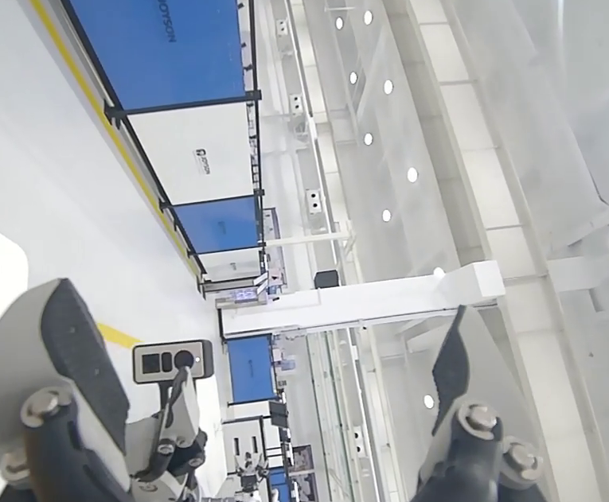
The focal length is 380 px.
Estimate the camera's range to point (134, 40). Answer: 7.8 ft
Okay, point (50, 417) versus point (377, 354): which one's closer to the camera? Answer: point (50, 417)
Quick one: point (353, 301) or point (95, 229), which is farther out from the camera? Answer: point (353, 301)
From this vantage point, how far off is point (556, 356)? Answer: 15.4 ft
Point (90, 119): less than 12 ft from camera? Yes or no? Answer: yes
